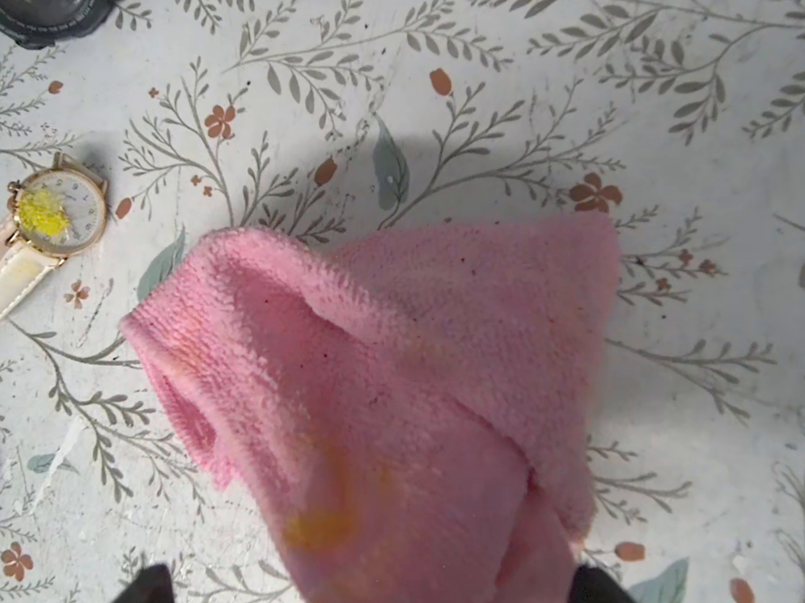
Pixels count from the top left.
Vector, fingertips to the cream-strapped gold watch, camera axes x forward, y left, z up, centimeters.
Answer:
11.0, 12.2, 7.4
